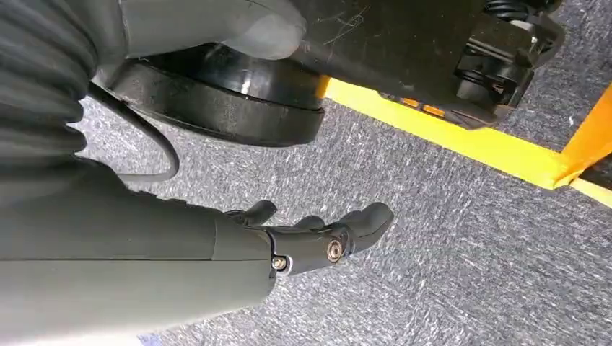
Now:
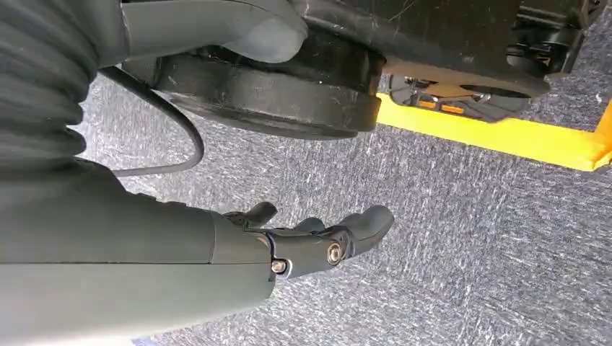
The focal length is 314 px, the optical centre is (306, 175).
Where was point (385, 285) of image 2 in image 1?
[347, 271]
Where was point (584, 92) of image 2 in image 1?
[559, 113]
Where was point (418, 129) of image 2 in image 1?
[398, 125]
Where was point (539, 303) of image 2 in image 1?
[483, 304]
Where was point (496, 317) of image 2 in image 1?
[443, 312]
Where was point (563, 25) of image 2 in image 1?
[512, 62]
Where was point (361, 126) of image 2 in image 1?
[293, 139]
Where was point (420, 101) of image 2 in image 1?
[404, 98]
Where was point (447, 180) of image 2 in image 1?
[419, 179]
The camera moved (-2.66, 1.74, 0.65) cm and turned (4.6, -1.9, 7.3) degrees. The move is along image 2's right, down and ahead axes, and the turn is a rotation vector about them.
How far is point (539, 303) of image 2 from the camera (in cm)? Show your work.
Match in image 1: (483, 304)
Lens distortion: small
Without the rotation = (483, 304) rotated by (-4.6, 1.9, -7.3) degrees = (521, 312)
Disparity in x = 521 - 539 = -18 px
Pixels from centre = 521 - 306 = 215 px
Depth = (focal length * move right - pixels from centre * move ahead) / disparity = (314 * (-2.66) - 215 * 0.65) / (-18) = (-835.24 - 139.75) / (-18) = -974.99 / (-18) = 54.2 cm
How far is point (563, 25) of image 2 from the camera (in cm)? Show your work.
Match in image 1: (512, 62)
Lens distortion: small
Without the rotation = (512, 62) rotated by (-4.6, 1.9, -7.3) degrees = (507, 62)
Disparity in x = 507 - 563 = -56 px
Pixels from centre = 507 - 306 = 201 px
Depth = (focal length * move right - pixels from centre * move ahead) / disparity = (314 * (-2.66) - 201 * 0.65) / (-56) = (-835.24 - 130.65) / (-56) = -965.89 / (-56) = 17.2 cm
